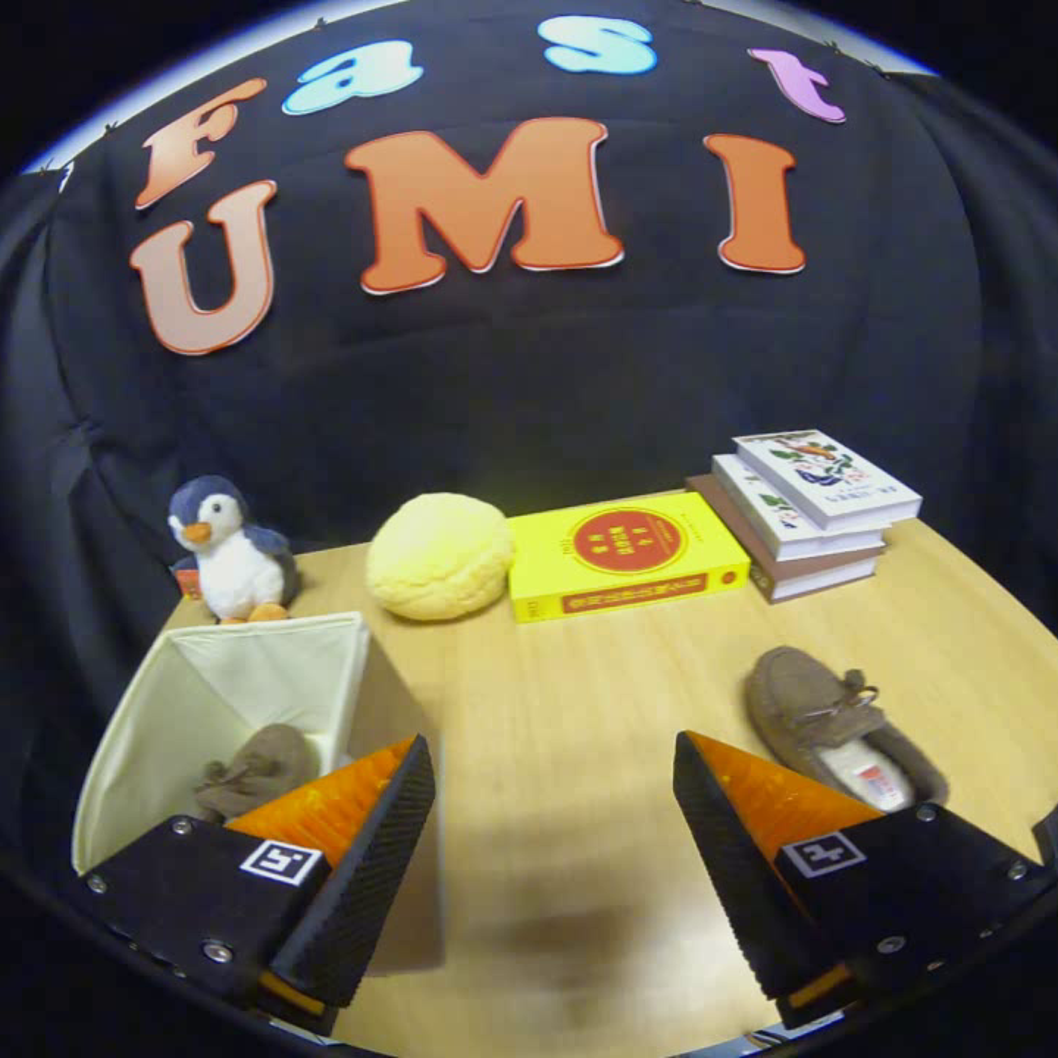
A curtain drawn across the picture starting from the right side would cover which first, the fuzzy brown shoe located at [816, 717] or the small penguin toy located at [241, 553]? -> the fuzzy brown shoe
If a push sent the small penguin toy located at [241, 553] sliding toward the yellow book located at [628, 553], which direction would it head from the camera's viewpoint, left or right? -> right
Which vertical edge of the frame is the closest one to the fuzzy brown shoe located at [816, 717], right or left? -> right
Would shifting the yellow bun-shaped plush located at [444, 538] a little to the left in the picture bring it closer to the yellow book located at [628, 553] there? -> no
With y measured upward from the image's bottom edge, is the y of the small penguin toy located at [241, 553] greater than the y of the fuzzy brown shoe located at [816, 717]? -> yes
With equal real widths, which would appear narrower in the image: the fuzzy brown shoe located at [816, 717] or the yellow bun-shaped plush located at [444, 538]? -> the yellow bun-shaped plush
